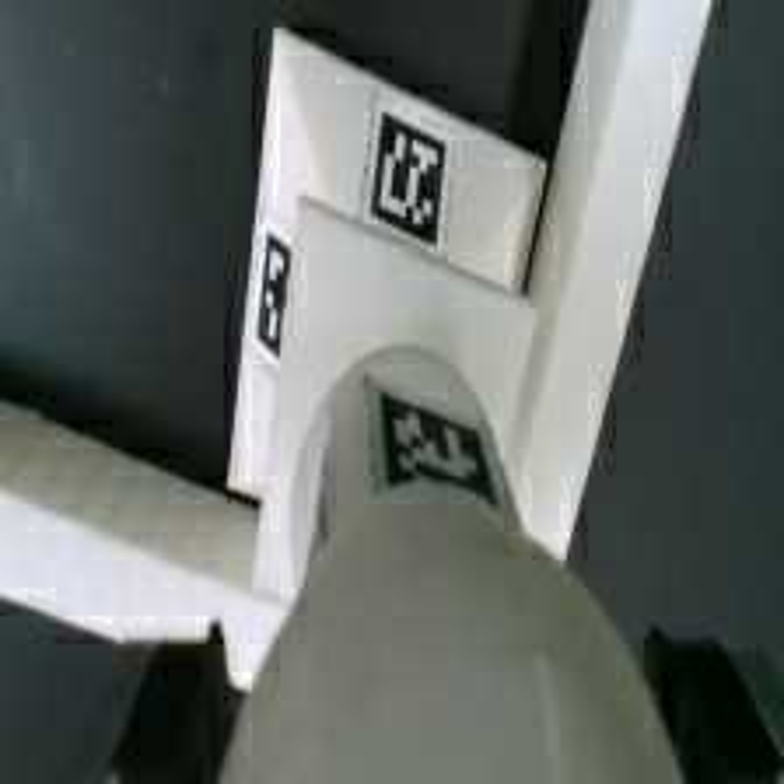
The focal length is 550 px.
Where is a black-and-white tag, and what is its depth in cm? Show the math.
Position in the image: (411, 155)
Edges: (365, 171), (449, 177)
Size in the image = √((449 - 365)² + (177 - 171)²) = 84 px
Actual size ≈ 2.5 cm
Distance = focal length · actual size / size in the image = 550 · 2.5 / 84 = 16.4 cm
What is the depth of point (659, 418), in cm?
20.3
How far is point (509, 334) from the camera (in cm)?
12.7
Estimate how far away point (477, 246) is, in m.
0.17
